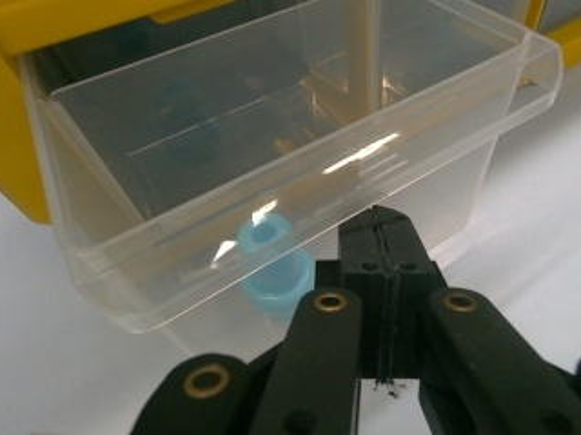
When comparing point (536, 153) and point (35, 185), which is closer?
point (35, 185)

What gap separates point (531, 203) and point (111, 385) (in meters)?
0.208

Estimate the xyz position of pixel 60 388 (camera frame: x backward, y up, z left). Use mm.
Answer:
(-168, -69, 92)

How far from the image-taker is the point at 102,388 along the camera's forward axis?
16.4 centimetres

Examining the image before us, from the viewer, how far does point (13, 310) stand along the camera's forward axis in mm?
196

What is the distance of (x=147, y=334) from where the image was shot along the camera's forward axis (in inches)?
6.94

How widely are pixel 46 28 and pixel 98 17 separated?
0.013 meters

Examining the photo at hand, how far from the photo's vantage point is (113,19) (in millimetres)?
117

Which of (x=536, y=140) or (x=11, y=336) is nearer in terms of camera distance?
(x=11, y=336)

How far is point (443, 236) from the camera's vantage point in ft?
0.582

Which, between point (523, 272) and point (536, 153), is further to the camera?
point (536, 153)

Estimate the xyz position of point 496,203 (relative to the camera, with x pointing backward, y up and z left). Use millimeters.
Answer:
(-191, 7, -105)

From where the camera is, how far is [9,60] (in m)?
0.111

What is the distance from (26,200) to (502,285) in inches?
7.15

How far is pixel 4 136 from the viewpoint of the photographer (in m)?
0.118

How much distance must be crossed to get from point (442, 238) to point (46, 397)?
179 millimetres

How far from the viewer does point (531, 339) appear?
147mm
